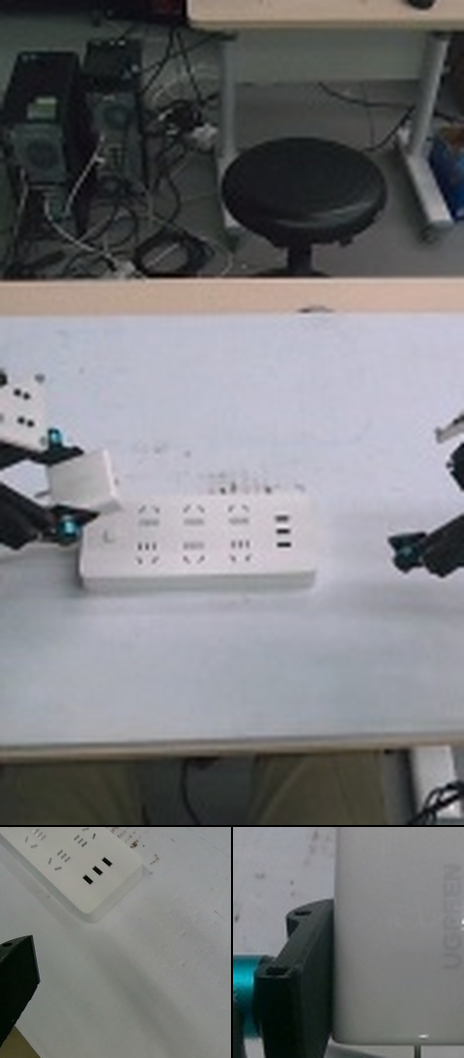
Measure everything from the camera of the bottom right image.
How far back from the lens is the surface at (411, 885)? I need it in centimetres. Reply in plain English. The camera is separated from the surface at (411, 885) by 9.3cm.
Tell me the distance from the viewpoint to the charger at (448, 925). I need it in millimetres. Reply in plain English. The z-distance from the camera to the charger at (448, 925) is 90mm.
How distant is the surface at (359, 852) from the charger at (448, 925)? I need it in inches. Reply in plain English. Measured in 3D, the distance from the charger at (448, 925) to the surface at (359, 852) is 0.9in.
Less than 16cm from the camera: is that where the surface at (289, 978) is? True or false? True
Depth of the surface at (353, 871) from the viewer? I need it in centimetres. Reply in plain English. The surface at (353, 871) is at a depth of 9.5cm.
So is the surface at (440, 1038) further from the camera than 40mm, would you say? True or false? True
